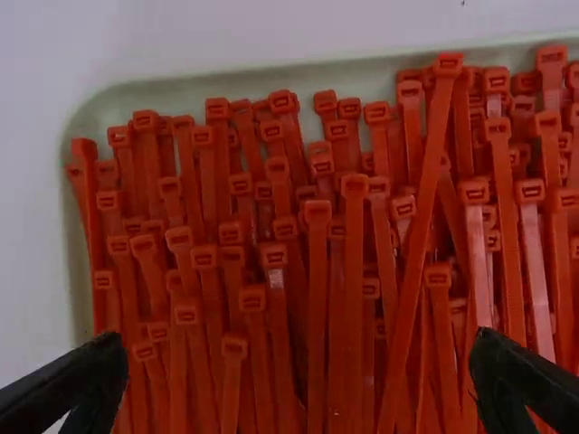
Prompt: For the log: distance between the spot at (212, 71) and the tray at pixel (100, 100)? A rough figure will do.
Response: Roughly 5 cm

Prompt: Range to the spot at (60, 155)? A rough figure will do.
Response: Roughly 14 cm

Prompt: Estimate how far from the lens the tray at pixel (100, 100) is. A rough figure will do.
Response: Roughly 14 cm

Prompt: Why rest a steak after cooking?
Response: Resting helps the meat hold on to its juices when it's cut.

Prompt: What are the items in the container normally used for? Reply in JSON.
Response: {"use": "fastening or bundling things such as cables"}

Prompt: What's the 3D distance the spot at (287, 303) to the spot at (180, 293)? A rough figure will do.
Response: Roughly 4 cm

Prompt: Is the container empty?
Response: No, it's full.

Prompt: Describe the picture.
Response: A pale container full of red-orange cable ties sits on a light surface, with two dark gripper fingertips at the lower corners.

